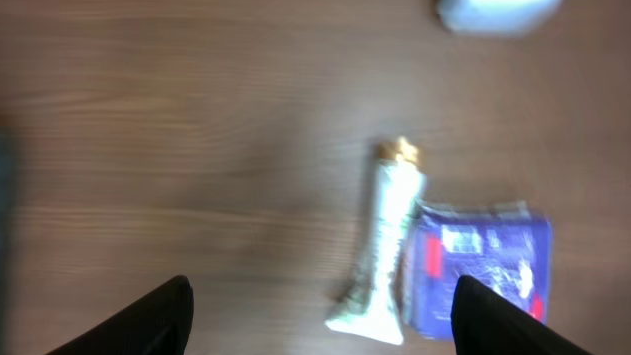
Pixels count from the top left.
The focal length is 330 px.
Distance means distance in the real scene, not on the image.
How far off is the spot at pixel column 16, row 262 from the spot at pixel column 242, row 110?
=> 0.305 m
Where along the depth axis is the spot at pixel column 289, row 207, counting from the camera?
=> 0.368 m
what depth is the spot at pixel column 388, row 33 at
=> 0.365 m
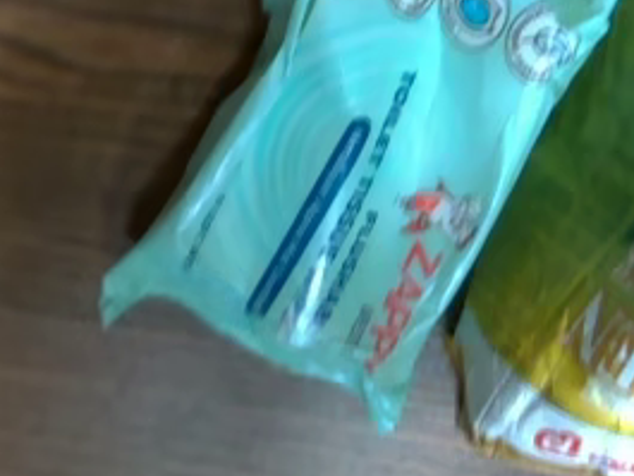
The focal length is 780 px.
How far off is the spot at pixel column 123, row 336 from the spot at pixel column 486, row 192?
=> 0.103 m
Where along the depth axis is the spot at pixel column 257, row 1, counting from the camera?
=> 0.174 m
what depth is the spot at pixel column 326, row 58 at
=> 0.145 m
